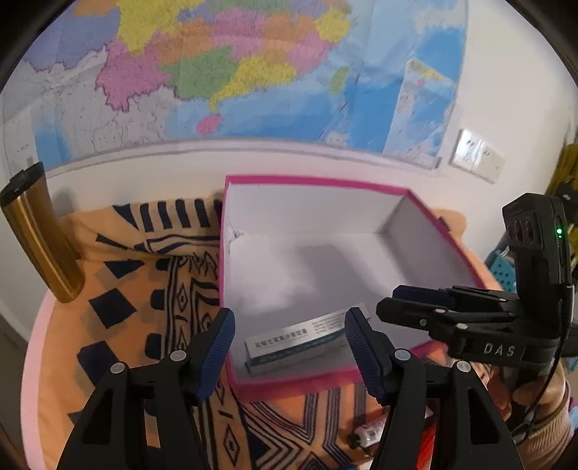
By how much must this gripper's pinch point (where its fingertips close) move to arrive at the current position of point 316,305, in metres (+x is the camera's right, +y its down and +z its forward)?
(0.034, 0.029, 0.141)

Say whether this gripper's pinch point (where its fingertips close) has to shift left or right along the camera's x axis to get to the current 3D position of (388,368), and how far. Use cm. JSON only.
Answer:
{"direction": "right", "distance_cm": 3.8}

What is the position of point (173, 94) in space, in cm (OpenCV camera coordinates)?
(-15.1, -20.7, 20.3)

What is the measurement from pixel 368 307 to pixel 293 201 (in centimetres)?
17.8

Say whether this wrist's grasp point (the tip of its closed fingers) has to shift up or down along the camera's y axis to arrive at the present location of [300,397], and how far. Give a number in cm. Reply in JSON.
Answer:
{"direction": "down", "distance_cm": 10.9}

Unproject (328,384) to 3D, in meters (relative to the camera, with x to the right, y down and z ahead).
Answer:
(0.032, 0.106, 0.157)

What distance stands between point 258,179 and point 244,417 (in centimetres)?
27.1

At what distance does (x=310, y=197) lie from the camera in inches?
12.07

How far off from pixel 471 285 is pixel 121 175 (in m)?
0.522

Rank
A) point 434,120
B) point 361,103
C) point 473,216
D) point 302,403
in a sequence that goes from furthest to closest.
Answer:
point 473,216 → point 434,120 → point 361,103 → point 302,403

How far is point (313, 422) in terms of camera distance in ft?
0.566

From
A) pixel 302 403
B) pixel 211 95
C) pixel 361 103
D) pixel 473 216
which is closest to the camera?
pixel 302 403

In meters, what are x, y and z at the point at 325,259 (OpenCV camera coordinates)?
(0.053, 0.007, 0.330)

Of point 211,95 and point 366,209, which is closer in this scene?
point 211,95

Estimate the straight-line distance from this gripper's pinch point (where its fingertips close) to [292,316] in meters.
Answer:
0.133

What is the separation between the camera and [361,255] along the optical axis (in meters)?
0.347

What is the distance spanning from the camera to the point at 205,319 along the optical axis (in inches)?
9.31

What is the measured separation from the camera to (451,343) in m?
0.093

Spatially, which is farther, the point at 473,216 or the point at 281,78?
the point at 473,216

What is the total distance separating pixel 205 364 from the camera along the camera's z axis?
7.1 cm

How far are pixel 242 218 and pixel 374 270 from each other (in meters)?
0.213

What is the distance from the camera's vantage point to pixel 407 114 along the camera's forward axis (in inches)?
10.77

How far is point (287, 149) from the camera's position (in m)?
0.296

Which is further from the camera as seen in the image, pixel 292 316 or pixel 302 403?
pixel 292 316

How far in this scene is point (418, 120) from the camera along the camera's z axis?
0.921ft

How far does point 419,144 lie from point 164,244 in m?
0.448

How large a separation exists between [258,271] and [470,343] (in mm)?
255
